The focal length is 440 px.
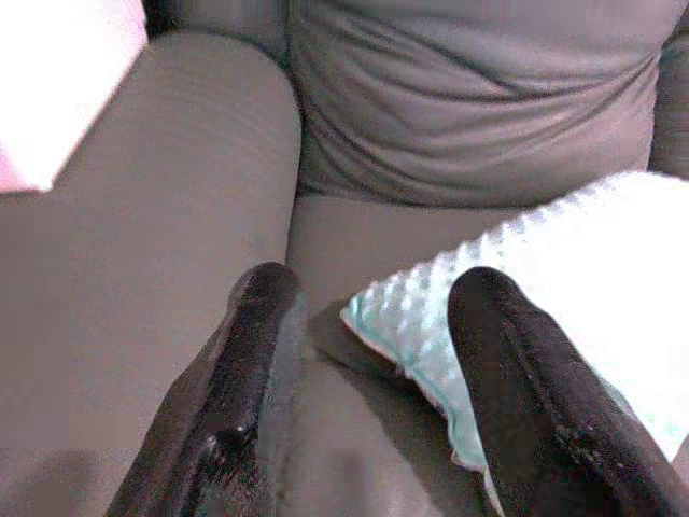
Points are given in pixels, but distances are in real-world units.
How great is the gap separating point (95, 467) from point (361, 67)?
460 mm

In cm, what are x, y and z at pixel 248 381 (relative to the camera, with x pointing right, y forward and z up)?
(-1.5, 6.5, -1.8)

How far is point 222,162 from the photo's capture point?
15.25 inches

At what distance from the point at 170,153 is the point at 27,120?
0.342 ft

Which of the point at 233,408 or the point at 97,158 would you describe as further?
the point at 97,158

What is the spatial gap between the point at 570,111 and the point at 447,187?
184mm

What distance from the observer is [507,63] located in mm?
504

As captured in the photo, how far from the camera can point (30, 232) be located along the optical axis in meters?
0.28

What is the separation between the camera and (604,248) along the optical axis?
365 millimetres

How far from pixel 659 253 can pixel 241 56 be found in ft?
1.58

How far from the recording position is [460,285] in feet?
0.34

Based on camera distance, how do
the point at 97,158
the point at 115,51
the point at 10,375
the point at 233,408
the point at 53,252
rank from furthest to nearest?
the point at 115,51, the point at 97,158, the point at 53,252, the point at 10,375, the point at 233,408

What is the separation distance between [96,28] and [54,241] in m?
0.21

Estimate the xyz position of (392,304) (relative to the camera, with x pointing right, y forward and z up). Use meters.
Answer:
(0.034, 0.353, -0.035)

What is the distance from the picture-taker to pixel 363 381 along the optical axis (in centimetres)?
37.1

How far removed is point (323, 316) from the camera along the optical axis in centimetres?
42.7

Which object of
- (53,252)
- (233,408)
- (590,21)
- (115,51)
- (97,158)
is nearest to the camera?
(233,408)

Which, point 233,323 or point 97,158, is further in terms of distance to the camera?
point 97,158

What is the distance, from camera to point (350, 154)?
1.806 ft

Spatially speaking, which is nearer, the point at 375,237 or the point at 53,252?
the point at 53,252

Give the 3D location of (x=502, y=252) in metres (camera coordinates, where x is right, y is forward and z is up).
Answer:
(0.123, 0.356, 0.007)

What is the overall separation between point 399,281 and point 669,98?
554 millimetres

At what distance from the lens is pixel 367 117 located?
0.53 meters
